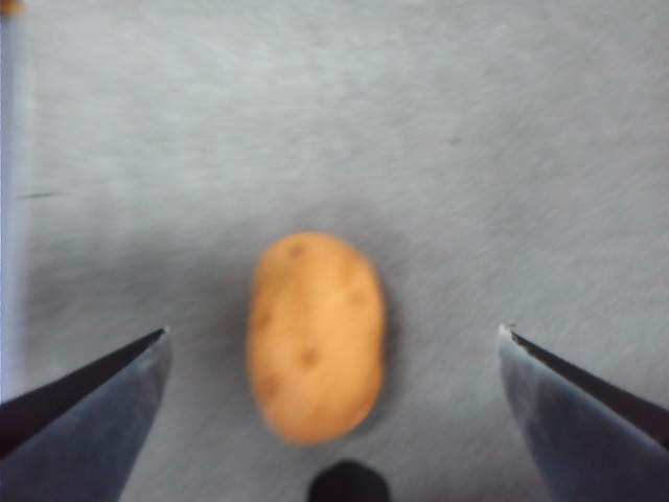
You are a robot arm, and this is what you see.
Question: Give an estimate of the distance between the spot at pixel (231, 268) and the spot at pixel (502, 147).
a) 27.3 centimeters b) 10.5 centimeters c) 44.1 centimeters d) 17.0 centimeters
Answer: d) 17.0 centimeters

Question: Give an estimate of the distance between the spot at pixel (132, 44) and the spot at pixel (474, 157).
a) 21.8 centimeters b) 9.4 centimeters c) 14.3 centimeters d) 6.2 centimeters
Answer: a) 21.8 centimeters

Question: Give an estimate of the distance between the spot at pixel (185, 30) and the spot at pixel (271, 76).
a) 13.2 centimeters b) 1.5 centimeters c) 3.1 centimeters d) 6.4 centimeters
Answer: d) 6.4 centimeters

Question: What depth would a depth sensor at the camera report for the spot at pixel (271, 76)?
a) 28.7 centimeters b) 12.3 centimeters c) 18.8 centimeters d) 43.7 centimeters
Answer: a) 28.7 centimeters

